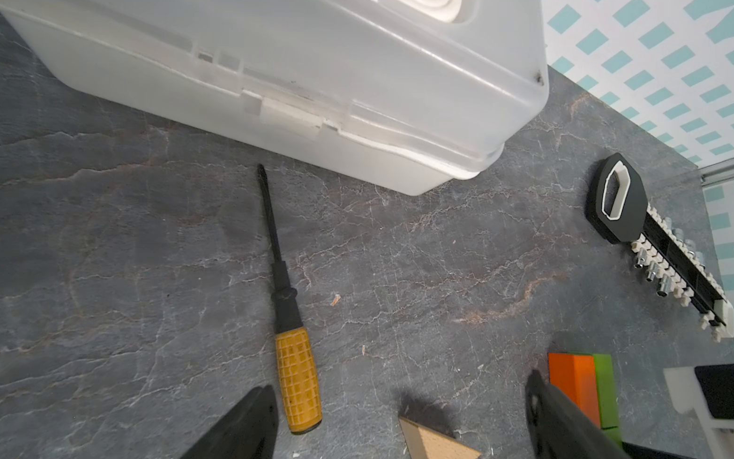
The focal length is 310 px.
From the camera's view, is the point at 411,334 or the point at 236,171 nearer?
the point at 236,171

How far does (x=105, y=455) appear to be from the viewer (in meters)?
0.169

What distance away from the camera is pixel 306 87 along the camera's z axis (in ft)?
0.522

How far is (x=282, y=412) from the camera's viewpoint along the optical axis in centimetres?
20.2

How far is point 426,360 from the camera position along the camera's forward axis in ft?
0.809

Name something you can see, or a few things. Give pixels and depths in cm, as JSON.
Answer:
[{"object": "yellow-handled screwdriver", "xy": [297, 380], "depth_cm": 18.9}, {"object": "tan triangle", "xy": [435, 454], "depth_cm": 20.3}]

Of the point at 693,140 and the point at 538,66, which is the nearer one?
the point at 538,66

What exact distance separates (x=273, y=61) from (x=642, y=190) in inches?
19.88

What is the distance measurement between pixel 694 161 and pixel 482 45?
2.582ft

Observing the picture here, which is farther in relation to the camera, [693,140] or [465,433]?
[693,140]

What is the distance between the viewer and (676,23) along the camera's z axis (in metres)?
0.369

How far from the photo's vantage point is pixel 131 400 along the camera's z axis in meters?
0.178

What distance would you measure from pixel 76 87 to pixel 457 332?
0.965 feet

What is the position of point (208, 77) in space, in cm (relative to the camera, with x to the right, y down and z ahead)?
(-7.3, -6.6, 15.5)

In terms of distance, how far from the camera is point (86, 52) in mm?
158

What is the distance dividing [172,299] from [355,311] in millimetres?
112

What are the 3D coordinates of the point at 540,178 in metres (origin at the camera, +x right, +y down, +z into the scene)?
(0.207, -0.057, 0.355)

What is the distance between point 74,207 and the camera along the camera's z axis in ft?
0.613
